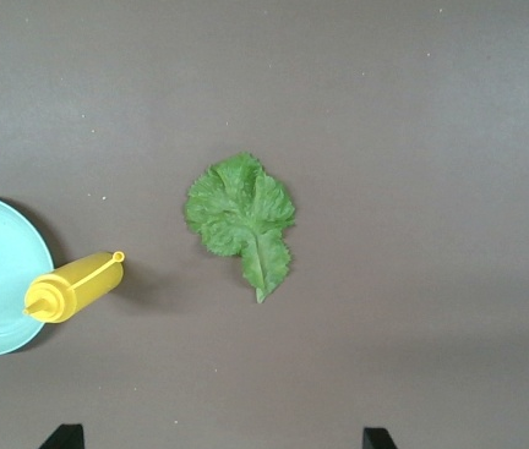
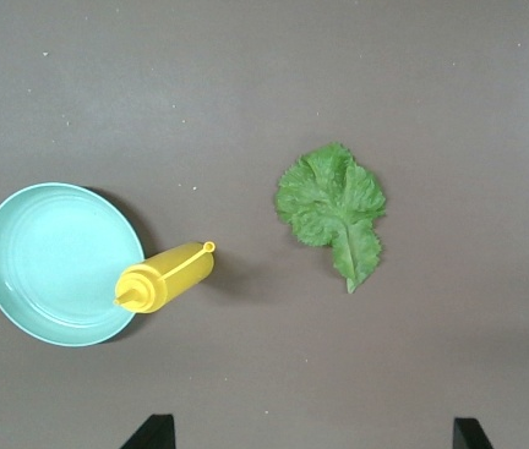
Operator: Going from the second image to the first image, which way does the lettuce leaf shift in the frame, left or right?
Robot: left
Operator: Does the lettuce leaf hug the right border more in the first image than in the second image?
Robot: no
